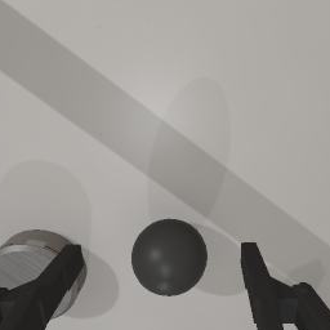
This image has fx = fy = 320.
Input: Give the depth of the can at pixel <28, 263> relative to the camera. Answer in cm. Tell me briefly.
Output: 29.2 cm or so.
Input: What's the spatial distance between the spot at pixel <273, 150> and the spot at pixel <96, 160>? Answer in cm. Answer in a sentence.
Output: It's about 15.9 cm.
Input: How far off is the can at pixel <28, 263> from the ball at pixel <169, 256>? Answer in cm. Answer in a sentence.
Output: I get 13.0 cm.
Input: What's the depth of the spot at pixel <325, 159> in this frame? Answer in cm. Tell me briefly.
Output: About 27.3 cm.
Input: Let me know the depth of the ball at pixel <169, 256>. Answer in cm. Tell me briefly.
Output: 24.7 cm from the camera.
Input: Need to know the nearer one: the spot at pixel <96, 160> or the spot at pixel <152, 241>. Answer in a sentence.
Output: The spot at pixel <152, 241> sits closer.
